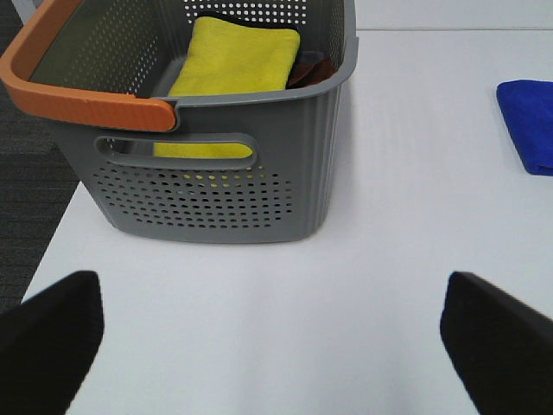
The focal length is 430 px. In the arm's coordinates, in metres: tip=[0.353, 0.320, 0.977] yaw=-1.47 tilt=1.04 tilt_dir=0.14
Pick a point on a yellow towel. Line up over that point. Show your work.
Yellow towel: pixel (232, 61)
Where the gripper would land: below the image
Error right in the image ≈ -0.059 m
Error up in the image ≈ 0.391 m
Image right, in the arm's axes = (cos(yaw), sin(yaw)) = (cos(-1.47), sin(-1.47)) = (0.101, -0.995)
Image up, in the arm's axes = (-sin(yaw), cos(yaw)) = (0.995, 0.101)
Move = error right * image right + error up * image up = -0.059 * (0.101, -0.995) + 0.391 * (0.995, 0.101) = (0.383, 0.098) m
New position = tip + move = (0.353, 0.320) + (0.383, 0.098) = (0.736, 0.418) m
Distance to move = sqrt(0.383^2 + 0.098^2) = 0.395 m
Already lined up (within 0.02 m)? 0.395 >= 0.02, so no
